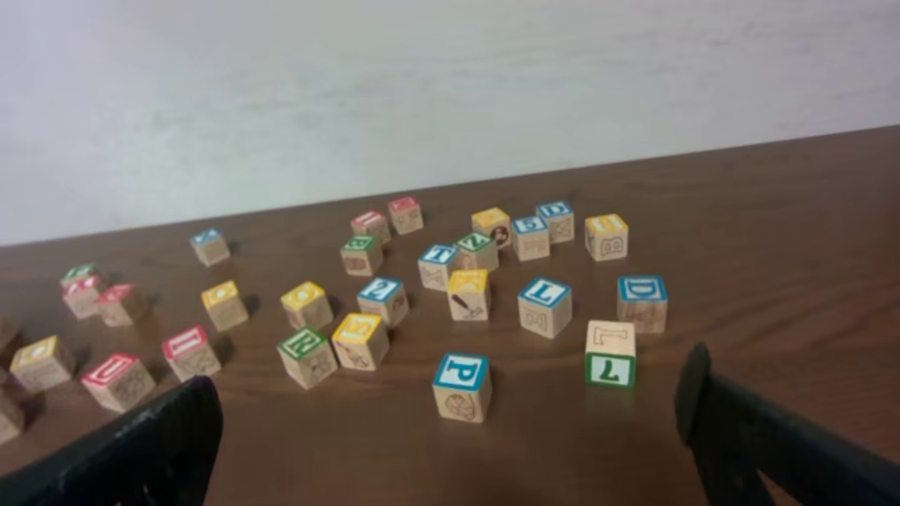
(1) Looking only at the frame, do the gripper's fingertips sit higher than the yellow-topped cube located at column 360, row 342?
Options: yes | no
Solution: no
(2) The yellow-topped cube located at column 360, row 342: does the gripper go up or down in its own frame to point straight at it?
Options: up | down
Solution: down
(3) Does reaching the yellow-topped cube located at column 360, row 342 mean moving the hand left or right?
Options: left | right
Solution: left
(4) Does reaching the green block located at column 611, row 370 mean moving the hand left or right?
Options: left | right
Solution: right
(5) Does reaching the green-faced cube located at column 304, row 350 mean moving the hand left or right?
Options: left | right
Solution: left
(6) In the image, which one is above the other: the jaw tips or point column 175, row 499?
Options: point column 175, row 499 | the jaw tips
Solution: the jaw tips
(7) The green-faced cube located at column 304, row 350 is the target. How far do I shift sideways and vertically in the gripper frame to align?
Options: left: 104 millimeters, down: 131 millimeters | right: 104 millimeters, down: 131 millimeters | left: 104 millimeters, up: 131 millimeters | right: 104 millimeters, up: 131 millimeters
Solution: left: 104 millimeters, down: 131 millimeters
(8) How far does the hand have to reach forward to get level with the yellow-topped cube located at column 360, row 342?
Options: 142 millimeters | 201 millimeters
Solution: 201 millimeters
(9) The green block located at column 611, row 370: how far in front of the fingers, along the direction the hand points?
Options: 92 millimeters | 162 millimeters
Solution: 162 millimeters
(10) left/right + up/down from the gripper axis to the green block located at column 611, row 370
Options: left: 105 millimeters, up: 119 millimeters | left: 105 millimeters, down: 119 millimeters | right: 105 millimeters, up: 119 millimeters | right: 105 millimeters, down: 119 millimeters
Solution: right: 105 millimeters, down: 119 millimeters
